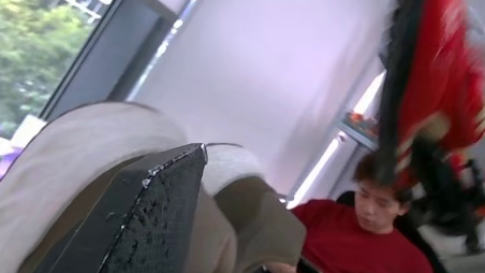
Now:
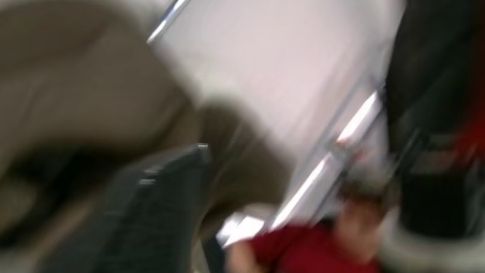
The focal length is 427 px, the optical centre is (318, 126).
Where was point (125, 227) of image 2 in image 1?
on the gripper
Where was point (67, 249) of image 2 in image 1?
on the gripper
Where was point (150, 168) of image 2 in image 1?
on the gripper
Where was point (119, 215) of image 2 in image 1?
on the gripper
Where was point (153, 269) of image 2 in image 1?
on the gripper
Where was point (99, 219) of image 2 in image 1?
on the gripper
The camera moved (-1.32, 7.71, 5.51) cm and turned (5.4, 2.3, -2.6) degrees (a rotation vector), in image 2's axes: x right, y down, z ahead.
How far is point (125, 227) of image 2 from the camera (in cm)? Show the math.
Same point in image 1: it moves with the camera, so can't triangulate
Depth by eye ≈ 6.5 cm
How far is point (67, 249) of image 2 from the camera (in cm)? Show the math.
Same point in image 1: it moves with the camera, so can't triangulate
Depth by eye ≈ 6.2 cm
